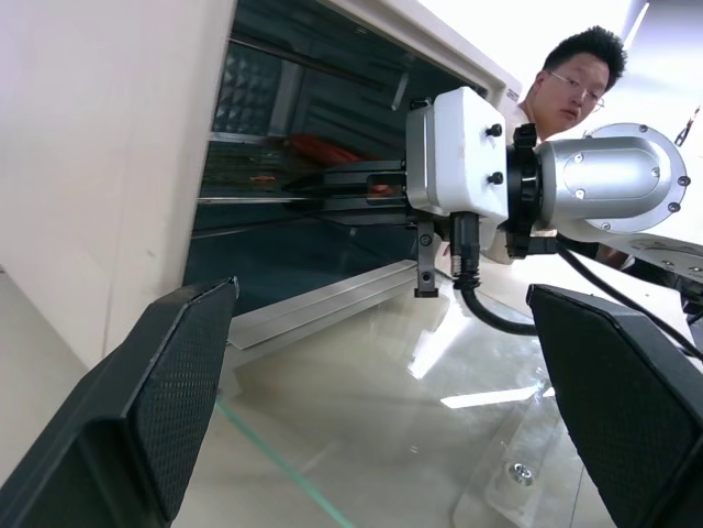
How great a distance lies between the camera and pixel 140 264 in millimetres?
163

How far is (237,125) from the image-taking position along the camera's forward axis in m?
0.42

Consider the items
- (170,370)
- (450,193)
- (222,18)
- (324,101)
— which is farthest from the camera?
(324,101)

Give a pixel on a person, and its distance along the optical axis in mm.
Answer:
[570, 78], 944 mm

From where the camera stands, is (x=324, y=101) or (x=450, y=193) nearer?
(x=450, y=193)

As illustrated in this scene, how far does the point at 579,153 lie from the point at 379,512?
0.20 metres

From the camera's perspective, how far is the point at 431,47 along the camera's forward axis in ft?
0.70

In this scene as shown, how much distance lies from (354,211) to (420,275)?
0.06 meters

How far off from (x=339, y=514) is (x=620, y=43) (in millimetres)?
1122

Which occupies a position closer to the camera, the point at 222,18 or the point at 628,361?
the point at 628,361

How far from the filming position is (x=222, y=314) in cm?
9.2

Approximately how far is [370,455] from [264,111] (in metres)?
0.33

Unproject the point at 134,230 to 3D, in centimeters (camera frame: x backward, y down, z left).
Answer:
(-16.1, -1.3, 8.1)

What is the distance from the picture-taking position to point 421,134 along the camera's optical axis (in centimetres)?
20.0

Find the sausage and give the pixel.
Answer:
(330, 145)

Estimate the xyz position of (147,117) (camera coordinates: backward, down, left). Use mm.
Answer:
(-146, -51, 69)

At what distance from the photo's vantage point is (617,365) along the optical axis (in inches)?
2.77

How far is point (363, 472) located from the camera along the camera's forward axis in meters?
0.21

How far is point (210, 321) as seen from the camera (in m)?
0.08
